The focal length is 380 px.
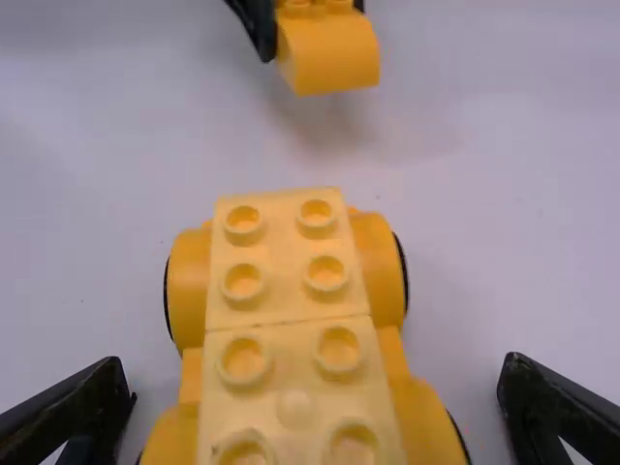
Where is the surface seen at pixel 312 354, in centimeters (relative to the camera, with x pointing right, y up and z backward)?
(0.0, -2.0, -6.4)

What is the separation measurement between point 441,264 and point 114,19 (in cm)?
28.9

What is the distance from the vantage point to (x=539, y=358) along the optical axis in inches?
4.21

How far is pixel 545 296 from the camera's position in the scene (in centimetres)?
12.0

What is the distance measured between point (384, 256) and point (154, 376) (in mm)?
72

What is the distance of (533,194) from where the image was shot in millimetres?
149

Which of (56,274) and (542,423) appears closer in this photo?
(542,423)

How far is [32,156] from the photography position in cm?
17.2

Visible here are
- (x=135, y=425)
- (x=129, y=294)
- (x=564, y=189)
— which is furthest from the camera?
(x=564, y=189)

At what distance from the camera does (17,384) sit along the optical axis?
10.6cm

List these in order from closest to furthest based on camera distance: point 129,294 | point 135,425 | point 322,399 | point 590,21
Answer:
point 322,399 < point 135,425 < point 129,294 < point 590,21

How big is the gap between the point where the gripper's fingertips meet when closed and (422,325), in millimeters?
39

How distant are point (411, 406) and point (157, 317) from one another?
0.271ft

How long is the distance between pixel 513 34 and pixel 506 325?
215mm

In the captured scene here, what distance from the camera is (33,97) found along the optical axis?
206 mm

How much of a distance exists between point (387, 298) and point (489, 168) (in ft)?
0.336

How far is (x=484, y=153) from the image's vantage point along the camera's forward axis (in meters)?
0.166

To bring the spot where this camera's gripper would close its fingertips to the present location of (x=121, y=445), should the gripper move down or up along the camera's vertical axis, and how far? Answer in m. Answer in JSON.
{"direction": "down", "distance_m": 0.018}

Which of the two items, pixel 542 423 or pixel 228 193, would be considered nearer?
pixel 542 423

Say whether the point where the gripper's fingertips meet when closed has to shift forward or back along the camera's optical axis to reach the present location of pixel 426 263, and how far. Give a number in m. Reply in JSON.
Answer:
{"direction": "forward", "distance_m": 0.034}

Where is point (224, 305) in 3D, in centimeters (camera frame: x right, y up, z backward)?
(-1.7, -1.3, -7.3)

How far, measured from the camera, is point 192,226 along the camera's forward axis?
14.2cm

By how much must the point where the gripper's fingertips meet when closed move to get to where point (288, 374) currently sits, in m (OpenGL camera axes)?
(-0.005, 0.012, 0.032)

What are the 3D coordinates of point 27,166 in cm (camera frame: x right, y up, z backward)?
(-12.6, 3.2, -16.7)

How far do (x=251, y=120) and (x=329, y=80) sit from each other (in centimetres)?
6.0

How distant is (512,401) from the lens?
0.088 metres

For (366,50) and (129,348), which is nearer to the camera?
(129,348)
